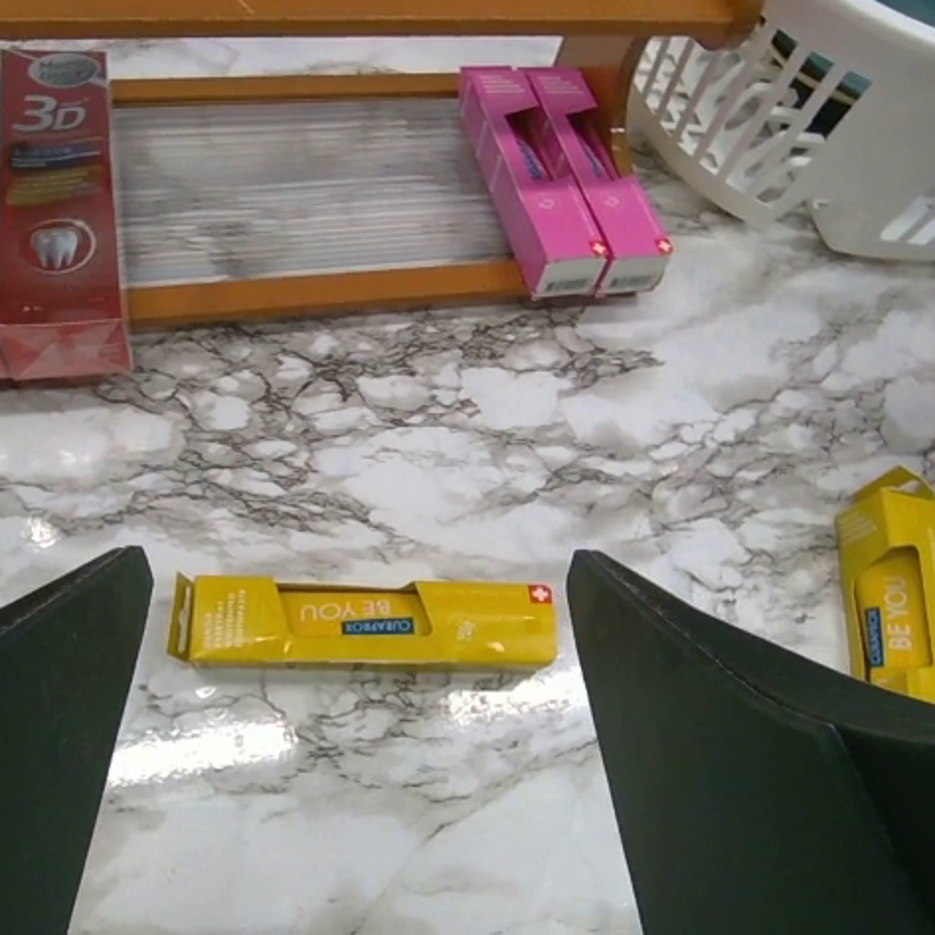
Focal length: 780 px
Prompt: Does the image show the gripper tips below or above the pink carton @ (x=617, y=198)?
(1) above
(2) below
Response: 2

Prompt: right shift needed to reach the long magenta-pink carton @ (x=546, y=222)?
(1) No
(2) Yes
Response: 2

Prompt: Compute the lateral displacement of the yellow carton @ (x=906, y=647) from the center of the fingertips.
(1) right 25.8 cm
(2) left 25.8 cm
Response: 1

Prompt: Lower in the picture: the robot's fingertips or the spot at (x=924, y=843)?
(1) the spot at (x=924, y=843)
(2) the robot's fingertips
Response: 1

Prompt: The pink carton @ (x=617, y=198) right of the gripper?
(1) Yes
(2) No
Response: 1

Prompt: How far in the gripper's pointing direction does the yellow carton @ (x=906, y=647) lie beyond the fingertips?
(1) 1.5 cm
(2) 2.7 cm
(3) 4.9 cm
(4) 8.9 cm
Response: 4

